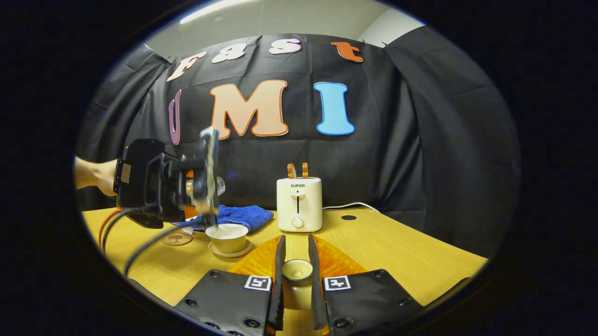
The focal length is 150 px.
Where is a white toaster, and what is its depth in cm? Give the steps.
Location: (297, 190)
Endpoints: (276, 204), (321, 204)
Apparent size = 321 − 276 = 45 px
True size ≈ 12.2 cm
Distance = focal length × true size ÷ apparent size = 150 × 12.2 ÷ 45 = 40.7 cm
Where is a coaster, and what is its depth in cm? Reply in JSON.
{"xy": [212, 248], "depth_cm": 23.9}
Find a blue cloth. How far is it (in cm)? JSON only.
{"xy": [250, 216], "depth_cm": 41.7}
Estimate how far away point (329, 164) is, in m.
0.608
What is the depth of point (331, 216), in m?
0.542
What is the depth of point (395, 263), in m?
0.180
